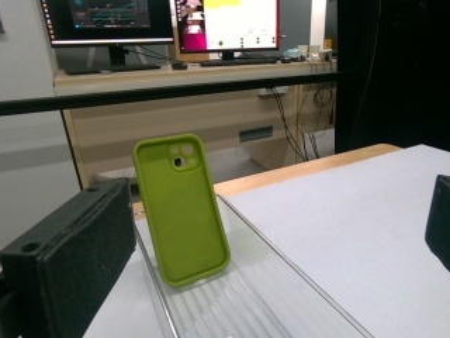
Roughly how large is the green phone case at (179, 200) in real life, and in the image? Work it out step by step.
Physical size ≈ 15.6 cm
Opposite edges: (163, 137), (199, 279)
Apparent size = √((199 − 163)² + (279 − 137)²) = 146 px
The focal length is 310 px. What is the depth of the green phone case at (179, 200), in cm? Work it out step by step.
Depth = focal length × physical size ÷ apparent size = 310 × 15.6 ÷ 146 = 33.1 cm
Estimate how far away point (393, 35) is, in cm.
142.7
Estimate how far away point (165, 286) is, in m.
0.32
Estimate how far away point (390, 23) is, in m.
1.41
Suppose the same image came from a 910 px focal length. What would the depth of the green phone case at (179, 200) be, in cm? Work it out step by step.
Depth = focal length × physical size ÷ apparent size = 910 × 15.6 ÷ 146 = 97.2 cm
